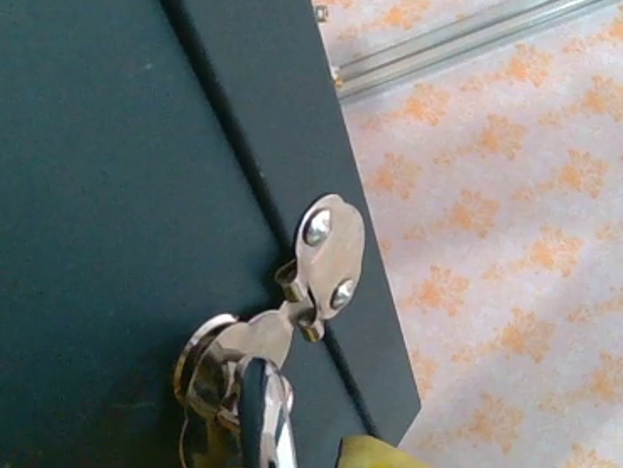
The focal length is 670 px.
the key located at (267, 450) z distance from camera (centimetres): 7.1
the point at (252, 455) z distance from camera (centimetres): 7.1
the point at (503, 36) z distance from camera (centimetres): 77.4
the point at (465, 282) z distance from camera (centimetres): 71.1
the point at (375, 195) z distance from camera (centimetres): 75.9
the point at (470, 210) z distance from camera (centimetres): 73.5
